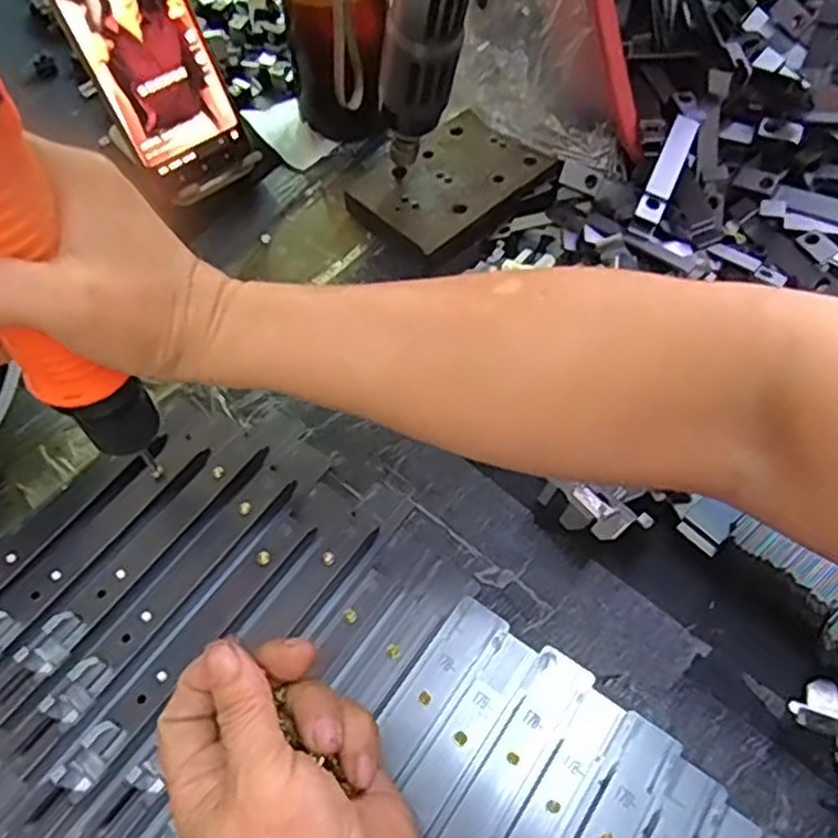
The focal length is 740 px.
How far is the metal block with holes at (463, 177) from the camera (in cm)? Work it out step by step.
Edge pixels: (345, 202), (556, 161)
True span: about 14.3 cm
Apparent span = sqrt((556 - 345)^2 + (202 - 161)^2) = 215 px
Distance from the camera = focal length * true span / apparent span = 740 * 14.3 / 215 = 49.2 cm
